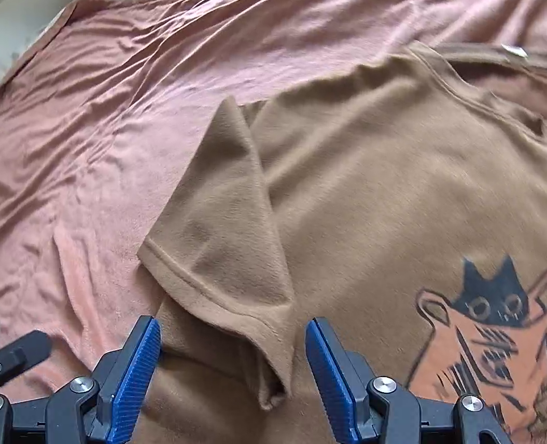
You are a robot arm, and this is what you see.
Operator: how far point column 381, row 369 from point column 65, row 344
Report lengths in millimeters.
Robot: 248 mm
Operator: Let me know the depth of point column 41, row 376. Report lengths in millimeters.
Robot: 215 mm
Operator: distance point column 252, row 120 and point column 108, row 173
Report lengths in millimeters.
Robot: 191 mm
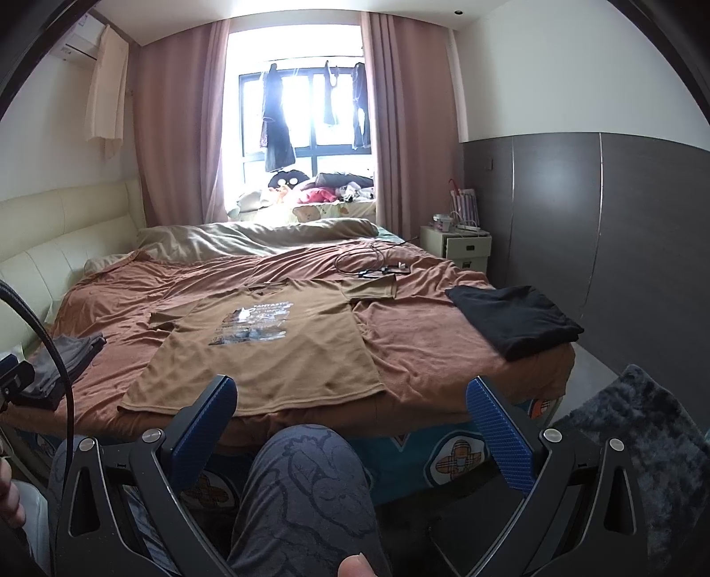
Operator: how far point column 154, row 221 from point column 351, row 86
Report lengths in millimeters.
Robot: 2123 mm
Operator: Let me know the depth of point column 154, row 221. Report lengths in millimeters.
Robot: 1640 mm
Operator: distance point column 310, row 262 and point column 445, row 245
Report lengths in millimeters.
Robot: 1068 mm
